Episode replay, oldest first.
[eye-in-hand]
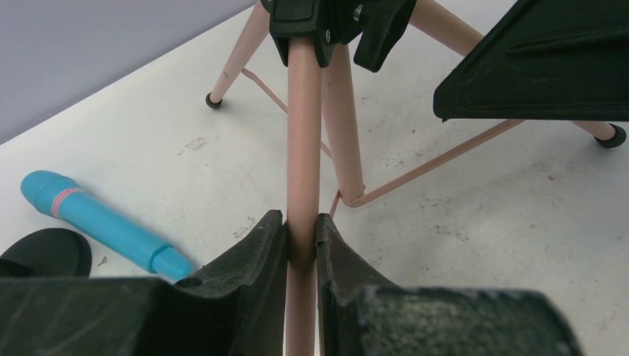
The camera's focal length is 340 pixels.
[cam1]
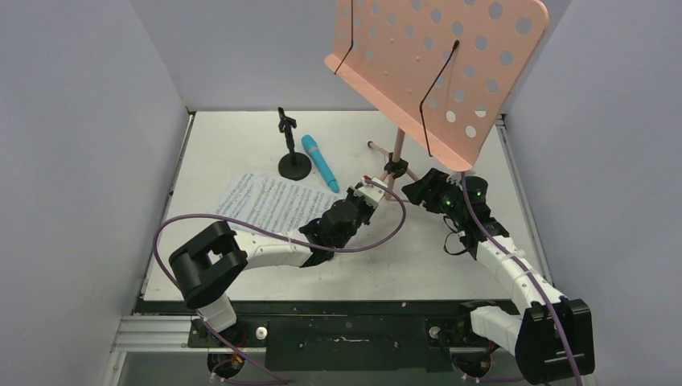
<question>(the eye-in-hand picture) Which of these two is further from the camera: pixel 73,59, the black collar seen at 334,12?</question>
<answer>I'd go with pixel 73,59.</answer>
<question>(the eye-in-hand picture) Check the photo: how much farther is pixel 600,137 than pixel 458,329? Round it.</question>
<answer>Approximately 27 centimetres.</answer>
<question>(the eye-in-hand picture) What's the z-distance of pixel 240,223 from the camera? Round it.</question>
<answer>Estimated at 34 centimetres.</answer>
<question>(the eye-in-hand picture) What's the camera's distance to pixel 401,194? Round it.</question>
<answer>About 32 centimetres from the camera.</answer>
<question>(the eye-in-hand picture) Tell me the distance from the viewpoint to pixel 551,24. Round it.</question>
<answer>Approximately 11 centimetres.</answer>
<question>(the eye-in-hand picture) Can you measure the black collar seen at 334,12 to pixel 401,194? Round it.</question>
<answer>About 23 centimetres, straight-line.</answer>
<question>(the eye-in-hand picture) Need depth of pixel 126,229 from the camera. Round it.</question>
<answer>The depth is 32 centimetres.</answer>
